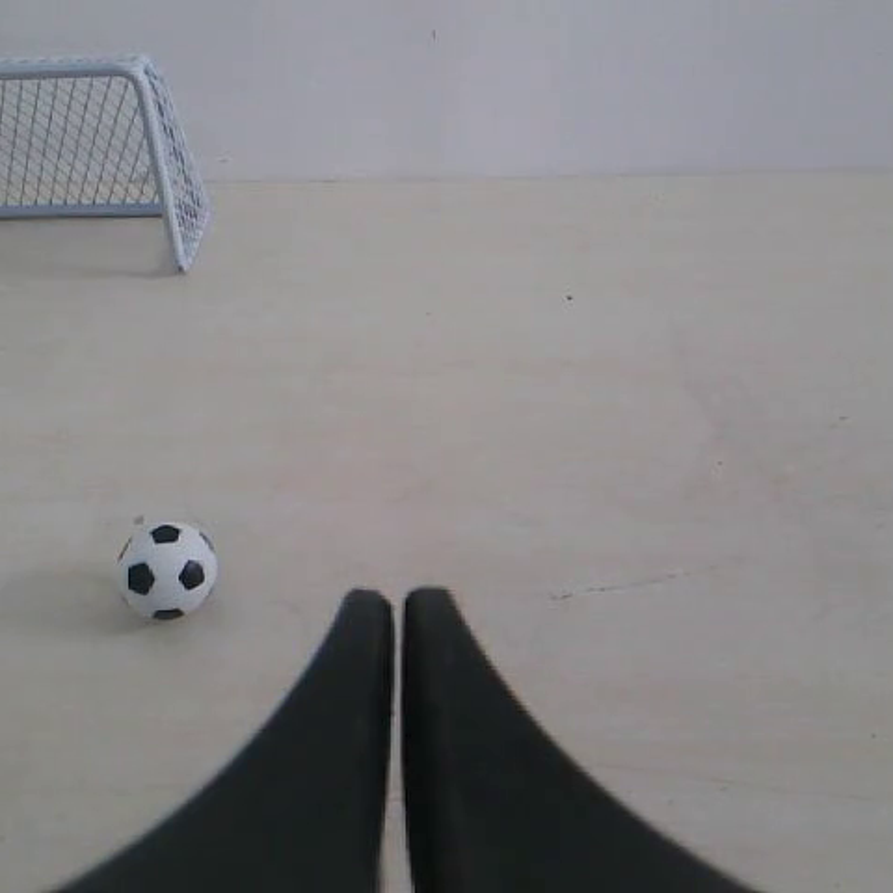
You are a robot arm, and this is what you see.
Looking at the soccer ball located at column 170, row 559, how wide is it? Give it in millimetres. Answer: approximately 34 mm
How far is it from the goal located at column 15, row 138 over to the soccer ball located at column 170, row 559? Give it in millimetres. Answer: approximately 451 mm
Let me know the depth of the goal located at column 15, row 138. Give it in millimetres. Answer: approximately 654 mm
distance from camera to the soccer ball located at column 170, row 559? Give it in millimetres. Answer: approximately 327 mm
